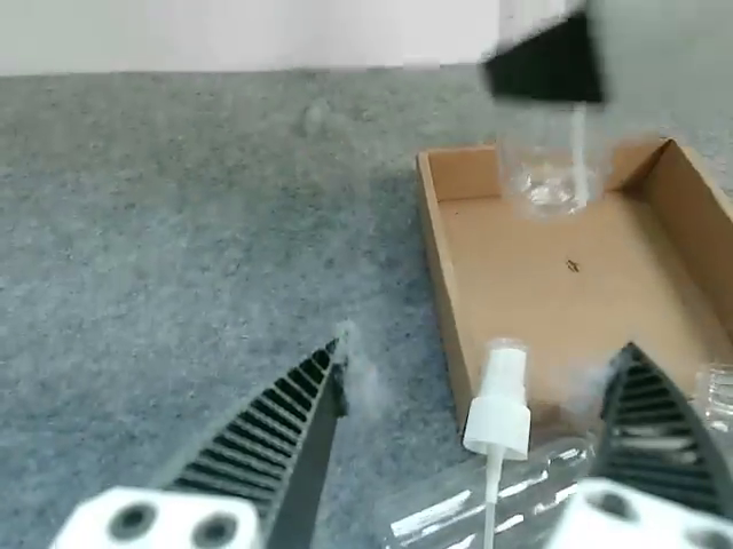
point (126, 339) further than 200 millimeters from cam yes
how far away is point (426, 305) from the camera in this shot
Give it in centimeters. around 28.1 centimeters
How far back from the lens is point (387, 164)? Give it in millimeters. around 351 millimeters
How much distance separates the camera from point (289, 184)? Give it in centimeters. around 33.9 centimeters
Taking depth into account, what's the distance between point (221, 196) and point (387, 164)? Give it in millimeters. around 112 millimeters
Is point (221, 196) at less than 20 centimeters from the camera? no
